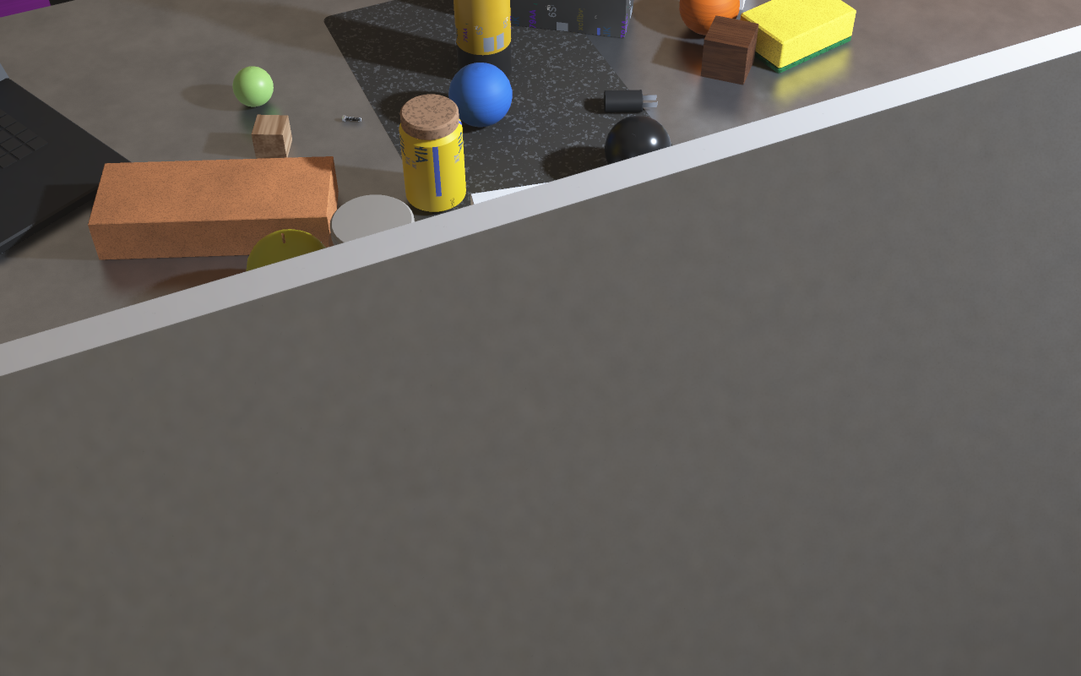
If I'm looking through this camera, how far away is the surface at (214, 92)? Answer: 1.51 m
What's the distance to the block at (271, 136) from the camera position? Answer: 1.41 m
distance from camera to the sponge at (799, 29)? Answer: 1.51 m
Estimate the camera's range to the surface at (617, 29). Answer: 1.57 m
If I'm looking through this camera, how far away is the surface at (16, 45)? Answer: 1.57 m
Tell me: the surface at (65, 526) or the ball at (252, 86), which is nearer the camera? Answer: the surface at (65, 526)
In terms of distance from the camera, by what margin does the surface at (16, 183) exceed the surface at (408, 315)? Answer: 0.69 m
